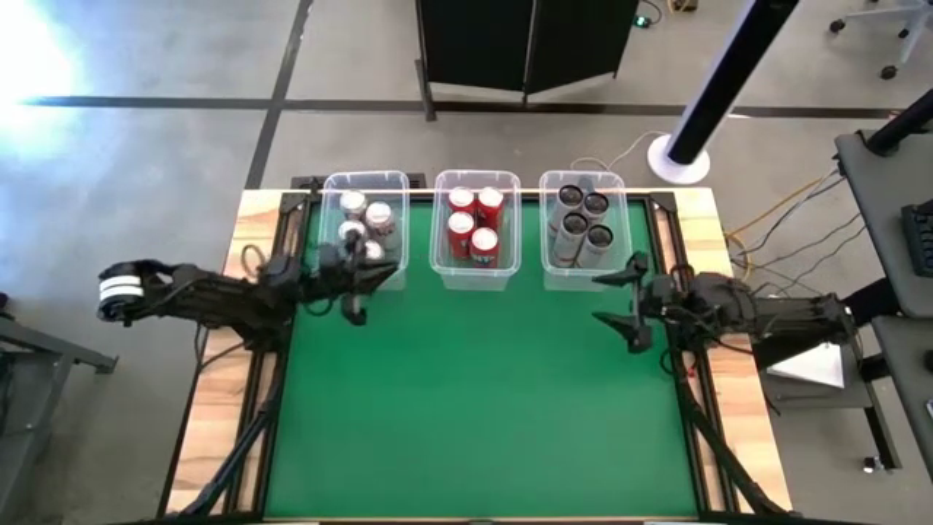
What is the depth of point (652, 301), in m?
0.836
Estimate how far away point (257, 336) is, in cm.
91.1
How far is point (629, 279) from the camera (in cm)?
85.5
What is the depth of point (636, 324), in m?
0.815
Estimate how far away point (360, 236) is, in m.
0.921
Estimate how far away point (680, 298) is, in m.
0.841
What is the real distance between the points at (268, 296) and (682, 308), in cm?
75.9
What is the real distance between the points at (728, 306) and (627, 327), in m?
0.177
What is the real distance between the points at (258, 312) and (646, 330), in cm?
69.9
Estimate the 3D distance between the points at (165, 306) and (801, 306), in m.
1.093
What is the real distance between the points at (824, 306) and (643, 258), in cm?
33.5
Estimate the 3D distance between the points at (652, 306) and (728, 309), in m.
0.132
